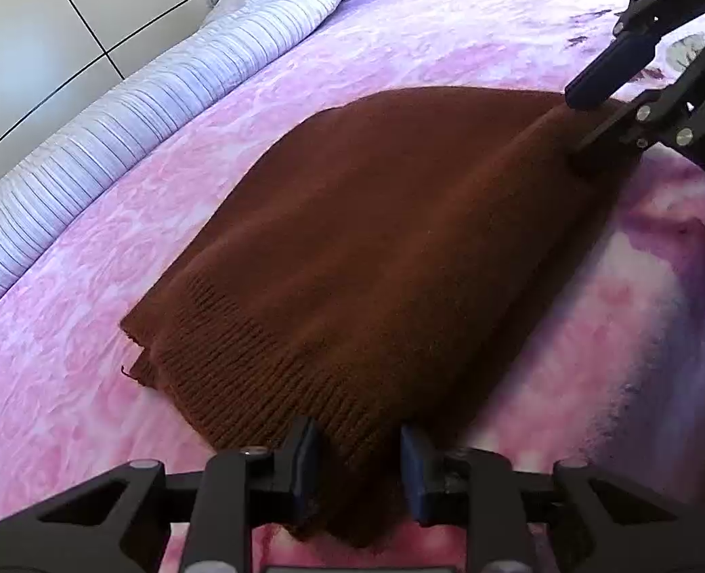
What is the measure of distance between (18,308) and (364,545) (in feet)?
2.040

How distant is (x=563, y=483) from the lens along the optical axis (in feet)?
0.269

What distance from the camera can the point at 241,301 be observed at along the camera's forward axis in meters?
0.229

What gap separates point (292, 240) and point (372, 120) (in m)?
0.112

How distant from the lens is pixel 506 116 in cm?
27.2

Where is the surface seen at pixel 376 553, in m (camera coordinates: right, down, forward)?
(0.007, 0.081, 0.139)

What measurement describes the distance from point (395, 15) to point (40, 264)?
2.352 feet

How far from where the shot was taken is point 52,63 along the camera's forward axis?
4.743 feet

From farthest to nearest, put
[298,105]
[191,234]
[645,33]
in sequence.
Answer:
[298,105], [191,234], [645,33]

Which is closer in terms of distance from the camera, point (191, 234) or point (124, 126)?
point (191, 234)

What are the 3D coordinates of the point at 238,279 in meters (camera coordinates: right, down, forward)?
(-0.055, -0.004, 0.241)

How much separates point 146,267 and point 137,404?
0.200m

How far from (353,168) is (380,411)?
16.5 cm

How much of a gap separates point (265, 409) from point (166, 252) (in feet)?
1.070

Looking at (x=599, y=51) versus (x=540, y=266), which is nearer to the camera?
(x=540, y=266)

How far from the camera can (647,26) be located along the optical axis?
20.0cm

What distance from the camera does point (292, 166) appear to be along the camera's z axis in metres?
0.325

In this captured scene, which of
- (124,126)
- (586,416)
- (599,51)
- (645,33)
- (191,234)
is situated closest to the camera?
(586,416)

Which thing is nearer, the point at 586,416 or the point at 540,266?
the point at 586,416

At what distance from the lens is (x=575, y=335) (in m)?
0.181

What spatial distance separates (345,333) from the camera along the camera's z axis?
7.10 inches

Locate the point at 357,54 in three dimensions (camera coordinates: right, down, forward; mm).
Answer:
(7, -342, 688)

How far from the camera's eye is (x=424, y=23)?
67.2cm
